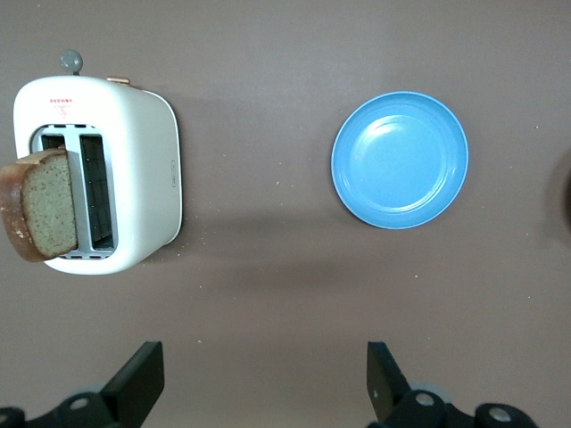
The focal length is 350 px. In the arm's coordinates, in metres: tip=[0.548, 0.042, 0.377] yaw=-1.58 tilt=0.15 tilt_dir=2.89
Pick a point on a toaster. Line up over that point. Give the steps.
Toaster: at (116, 128)
Going straight down, the gripper lands at: (290, 200)
Offset right in the picture ≈ -0.179 m
Offset up in the picture ≈ 0.109 m
Picture right, in the arm's axes = (cos(yaw), sin(yaw)) = (cos(-1.58), sin(-1.58)) = (-0.009, -1.000)
Picture up, in the arm's axes = (-sin(yaw), cos(yaw)) = (1.000, -0.009)
Move = offset right × picture right + offset up × picture up = -0.179 × (-0.009, -1.000) + 0.109 × (1.000, -0.009) = (0.111, 0.178) m
Target = tip + move = (0.548, 0.042) + (0.111, 0.178) = (0.659, 0.220) m
Distance to move = √(0.111² + 0.178²) = 0.210 m
Lined up to begin with (within 0.02 m)? 0.210 ≥ 0.02, so no
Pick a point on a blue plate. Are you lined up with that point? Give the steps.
Blue plate: at (399, 158)
Going straight down, the gripper lands at: (290, 200)
Offset right in the picture ≈ 0.164 m
Offset up in the picture ≈ 0.063 m
Picture right, in the arm's axes = (cos(yaw), sin(yaw)) = (cos(-1.58), sin(-1.58)) = (-0.009, -1.000)
Picture up, in the arm's axes = (-sin(yaw), cos(yaw)) = (1.000, -0.009)
Move = offset right × picture right + offset up × picture up = 0.164 × (-0.009, -1.000) + 0.063 × (1.000, -0.009) = (0.062, -0.165) m
Target = tip + move = (0.548, 0.042) + (0.062, -0.165) = (0.610, -0.123) m
Distance to move = √(0.062² + (-0.165)²) = 0.176 m
Lined up (within 0.02 m)? 0.176 ≥ 0.02, so no
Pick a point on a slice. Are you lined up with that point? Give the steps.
Slice: at (37, 201)
Going straight down, the gripper lands at: (290, 200)
Offset right in the picture ≈ -0.235 m
Offset up in the picture ≈ 0.043 m
Picture right, in the arm's axes = (cos(yaw), sin(yaw)) = (cos(-1.58), sin(-1.58)) = (-0.009, -1.000)
Picture up, in the arm's axes = (-sin(yaw), cos(yaw)) = (1.000, -0.009)
Move = offset right × picture right + offset up × picture up = -0.235 × (-0.009, -1.000) + 0.043 × (1.000, -0.009) = (0.045, 0.235) m
Target = tip + move = (0.548, 0.042) + (0.045, 0.235) = (0.593, 0.277) m
Distance to move = √(0.045² + 0.235²) = 0.239 m
Lined up (within 0.02 m)? 0.239 ≥ 0.02, so no
